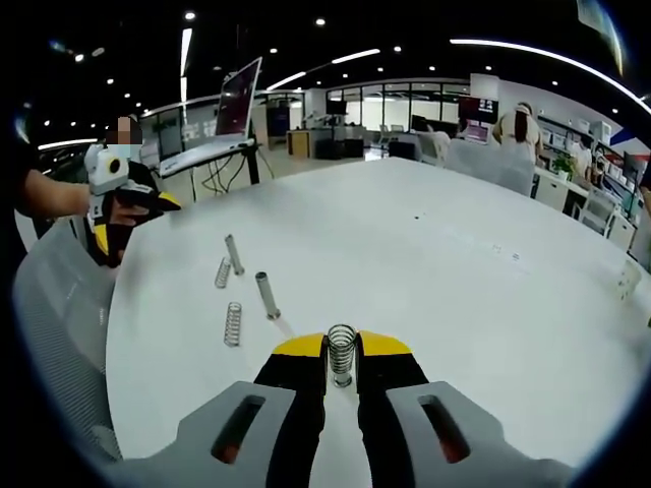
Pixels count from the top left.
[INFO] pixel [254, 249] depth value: 33 cm
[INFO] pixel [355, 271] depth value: 28 cm
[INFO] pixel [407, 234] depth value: 37 cm
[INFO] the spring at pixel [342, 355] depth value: 11 cm
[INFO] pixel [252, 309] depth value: 23 cm
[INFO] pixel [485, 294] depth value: 23 cm
